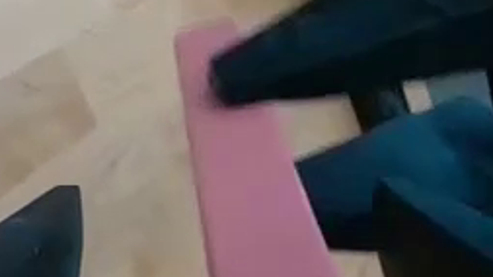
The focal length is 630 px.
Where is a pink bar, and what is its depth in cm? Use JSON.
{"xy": [273, 272], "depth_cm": 7.3}
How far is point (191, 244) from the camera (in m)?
0.39
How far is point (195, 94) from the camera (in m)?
0.11
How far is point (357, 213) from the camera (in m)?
0.12
